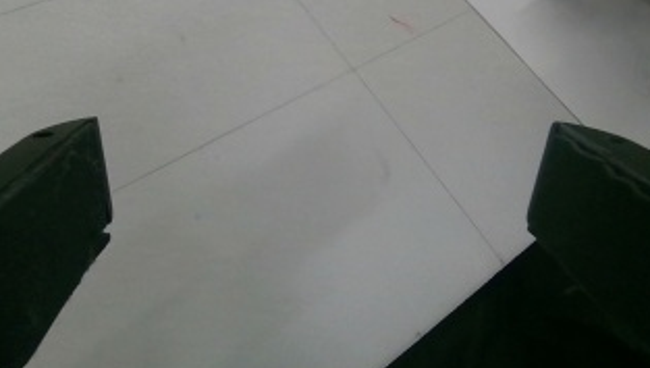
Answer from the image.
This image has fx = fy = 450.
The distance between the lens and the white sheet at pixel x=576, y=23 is 260 millimeters.
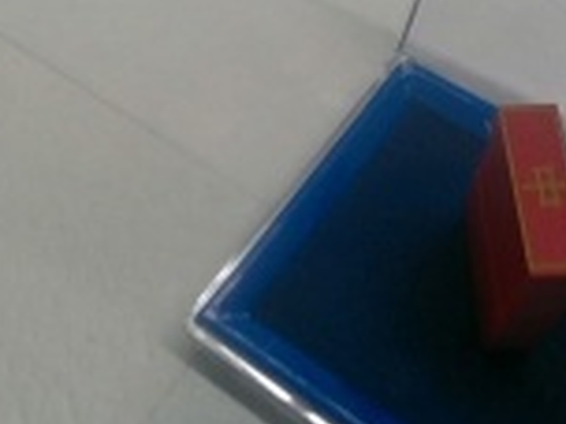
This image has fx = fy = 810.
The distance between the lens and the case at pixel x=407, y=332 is 171 millimeters.
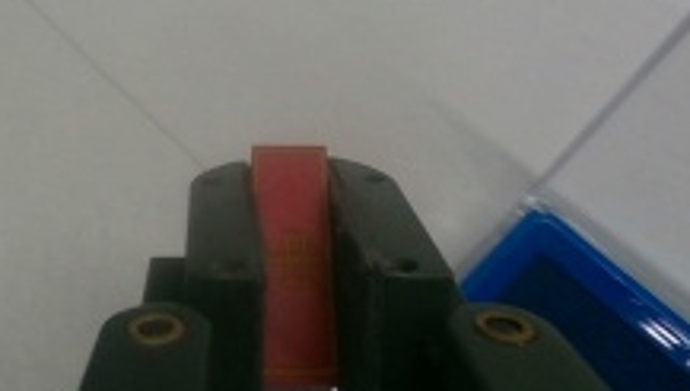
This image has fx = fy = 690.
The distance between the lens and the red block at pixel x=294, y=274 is 95 millimeters.
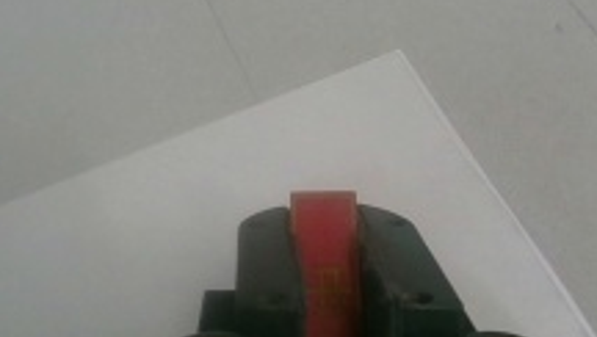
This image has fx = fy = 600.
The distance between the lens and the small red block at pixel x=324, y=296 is 94 millimeters.
